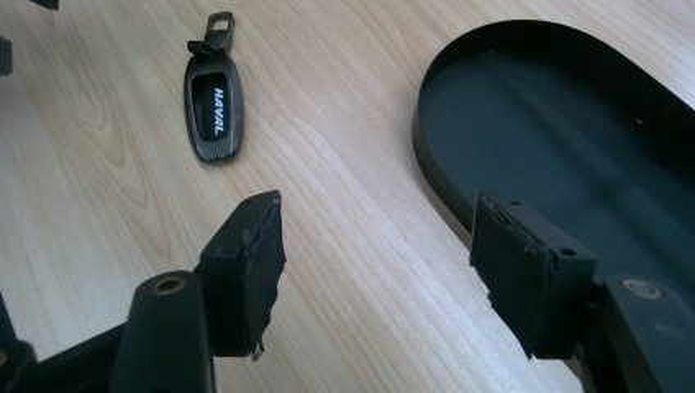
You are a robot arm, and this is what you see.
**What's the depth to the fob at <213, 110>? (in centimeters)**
25.0 cm

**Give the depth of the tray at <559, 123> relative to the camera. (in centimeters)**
25.4 cm

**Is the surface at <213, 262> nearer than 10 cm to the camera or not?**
yes

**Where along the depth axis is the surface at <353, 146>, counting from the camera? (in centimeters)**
25.3 cm

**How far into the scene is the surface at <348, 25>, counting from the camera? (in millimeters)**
289 mm

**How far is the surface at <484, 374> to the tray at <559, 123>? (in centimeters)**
17.9 cm

